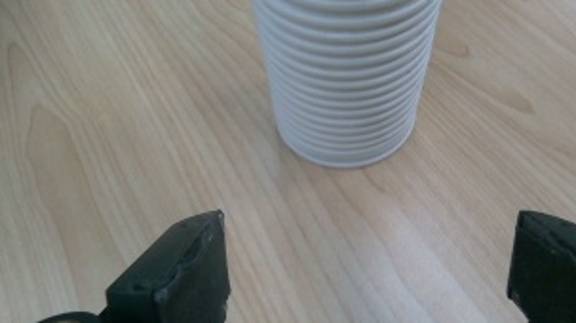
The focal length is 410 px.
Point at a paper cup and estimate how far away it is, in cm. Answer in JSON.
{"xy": [346, 37], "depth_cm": 13.6}
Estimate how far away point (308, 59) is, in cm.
14.7
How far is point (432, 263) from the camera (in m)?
0.180
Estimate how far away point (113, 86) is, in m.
0.231
